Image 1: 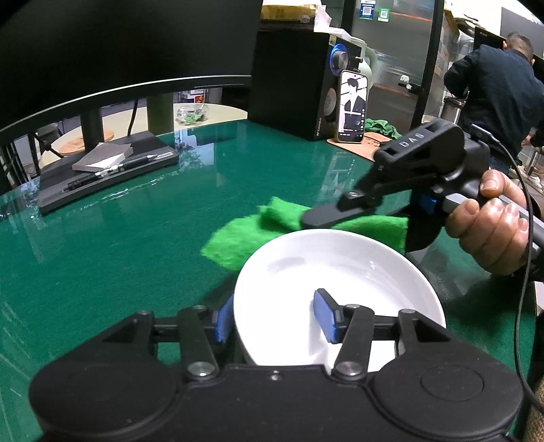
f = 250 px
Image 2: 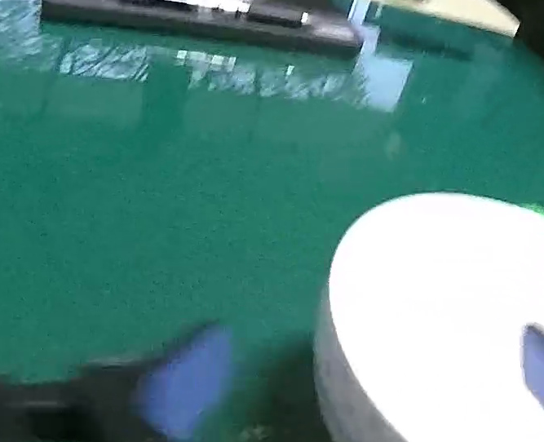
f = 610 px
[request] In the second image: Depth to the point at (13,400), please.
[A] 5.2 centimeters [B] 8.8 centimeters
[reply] [B]
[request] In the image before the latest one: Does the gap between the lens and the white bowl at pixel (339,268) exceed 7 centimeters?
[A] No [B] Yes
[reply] [B]
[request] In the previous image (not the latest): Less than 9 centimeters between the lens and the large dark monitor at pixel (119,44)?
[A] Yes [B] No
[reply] [B]
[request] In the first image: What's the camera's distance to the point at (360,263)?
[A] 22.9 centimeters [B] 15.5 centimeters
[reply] [B]
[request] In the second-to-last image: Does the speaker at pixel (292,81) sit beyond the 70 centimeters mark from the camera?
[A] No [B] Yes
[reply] [A]
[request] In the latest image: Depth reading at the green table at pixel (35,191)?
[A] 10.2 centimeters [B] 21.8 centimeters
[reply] [B]
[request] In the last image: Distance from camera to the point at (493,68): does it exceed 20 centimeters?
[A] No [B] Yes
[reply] [B]
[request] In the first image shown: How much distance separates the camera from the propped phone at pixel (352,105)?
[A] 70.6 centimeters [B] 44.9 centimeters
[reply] [B]
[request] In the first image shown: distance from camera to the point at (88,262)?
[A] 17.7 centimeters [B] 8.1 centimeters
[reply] [A]
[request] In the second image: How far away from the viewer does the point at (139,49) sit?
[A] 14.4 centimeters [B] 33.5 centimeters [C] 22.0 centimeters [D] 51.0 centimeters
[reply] [B]
